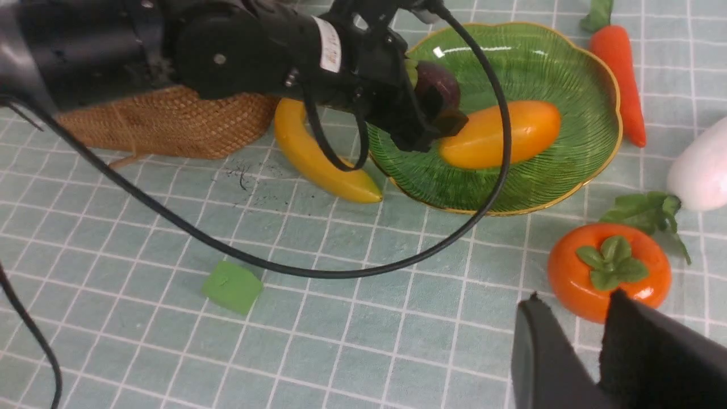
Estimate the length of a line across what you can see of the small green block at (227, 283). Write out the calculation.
True size: about 4.8 cm
Edges: (210, 273), (255, 300)
Apparent size = sqrt((255 - 210)^2 + (300 - 273)^2) = 52 px
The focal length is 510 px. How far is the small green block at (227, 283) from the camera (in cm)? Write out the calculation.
Depth = focal length * true size / apparent size = 510 * 4.8 / 52 = 47.1 cm
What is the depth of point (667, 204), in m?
0.432
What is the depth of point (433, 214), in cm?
50.8
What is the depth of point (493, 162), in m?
0.486
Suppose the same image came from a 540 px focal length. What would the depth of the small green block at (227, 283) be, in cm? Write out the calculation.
Depth = focal length * true size / apparent size = 540 * 4.8 / 52 = 49.8 cm
